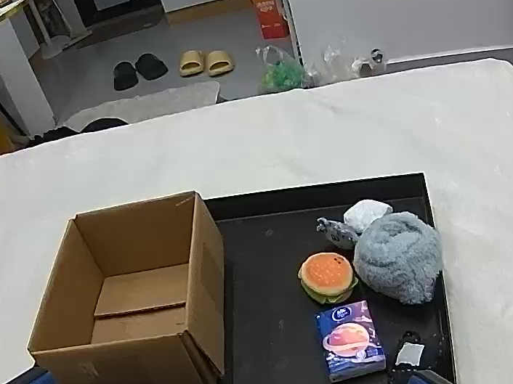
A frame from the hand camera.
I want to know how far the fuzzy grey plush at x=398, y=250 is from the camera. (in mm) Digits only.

429

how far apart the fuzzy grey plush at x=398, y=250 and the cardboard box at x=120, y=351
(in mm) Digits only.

235

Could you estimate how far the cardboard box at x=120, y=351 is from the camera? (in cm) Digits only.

39.5

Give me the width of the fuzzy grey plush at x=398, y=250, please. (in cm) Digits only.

7.3

